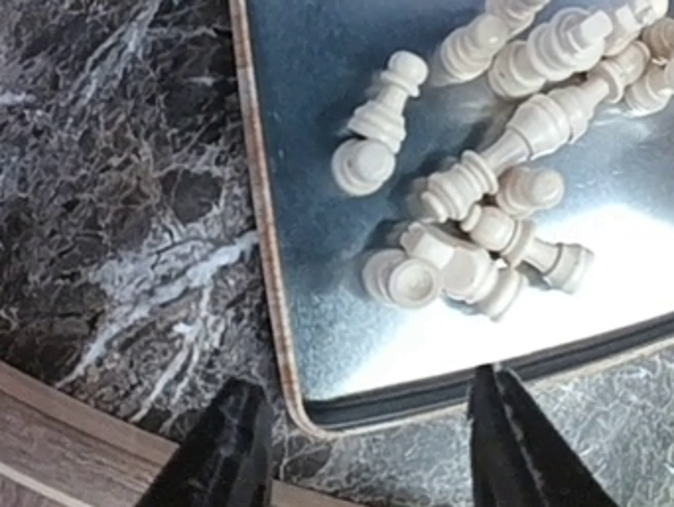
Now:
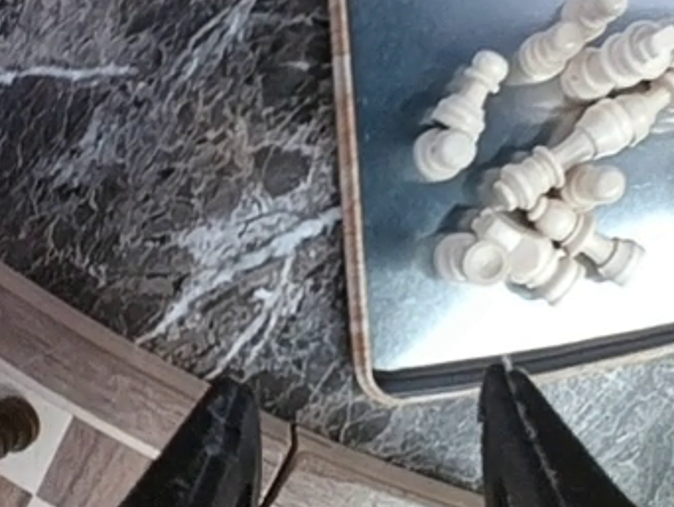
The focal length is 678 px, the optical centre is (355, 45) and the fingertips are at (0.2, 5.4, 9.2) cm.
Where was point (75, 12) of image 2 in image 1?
out of view
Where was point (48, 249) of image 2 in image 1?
out of view
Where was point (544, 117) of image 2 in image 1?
[474, 117]
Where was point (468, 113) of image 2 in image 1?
[385, 121]
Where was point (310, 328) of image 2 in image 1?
[236, 361]
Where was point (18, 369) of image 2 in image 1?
out of view
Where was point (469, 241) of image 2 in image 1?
[398, 258]
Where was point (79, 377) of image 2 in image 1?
out of view
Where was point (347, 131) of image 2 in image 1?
[256, 149]
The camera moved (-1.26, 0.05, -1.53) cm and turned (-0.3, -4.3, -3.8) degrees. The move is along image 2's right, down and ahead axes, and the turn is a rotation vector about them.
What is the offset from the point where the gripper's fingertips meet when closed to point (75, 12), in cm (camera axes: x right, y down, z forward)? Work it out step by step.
In image 1: out of view, so can't triangulate
Depth by eye ≈ 20.9 cm
Right of the camera ≈ -9.2 cm
Down from the camera ≈ -1.1 cm
From the fingertips = (right, down, depth) − fingertips = (-9.2, -1.1, 20.9) − (0.2, 5.4, 9.2) = (-9.4, -6.5, 11.7) cm
Would the fingertips close on that exact spot? no
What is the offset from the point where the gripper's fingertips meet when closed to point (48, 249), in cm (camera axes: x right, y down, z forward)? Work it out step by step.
In image 1: out of view, so can't triangulate
Depth by eye ≈ 19.0 cm
Right of the camera ≈ -9.6 cm
Down from the camera ≈ 6.4 cm
From the fingertips = (right, down, depth) − fingertips = (-9.6, 6.4, 19.0) − (0.2, 5.4, 9.2) = (-9.8, 1.0, 9.8) cm
Would the fingertips close on that exact spot? no
